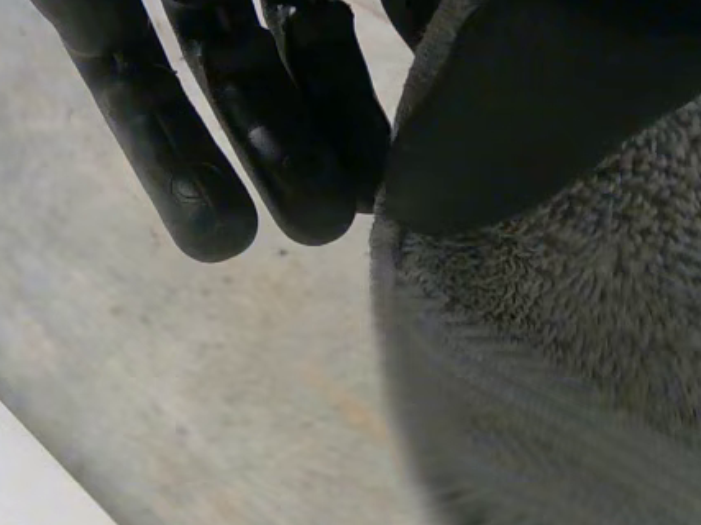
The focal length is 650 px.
Can you tell how far the point at x=50, y=155 is from the camera? Answer in metres. Roughly is fine. Tell me briefly. -> Roughly 0.70 m from the viewpoint.
Does the camera see the point at x=4, y=89 from a shorter distance than the point at x=301, y=506? Return a boolean. -> false
How far is the point at x=225, y=337 to the point at x=207, y=276? Answer in metres. Roughly is fine. Tell me briefly. -> Close to 0.06 m.
how far apart the point at x=50, y=155 and the point at x=74, y=256
Answer in metres. Roughly is fine. Tell me briefly. -> Best guess: 0.12 m.
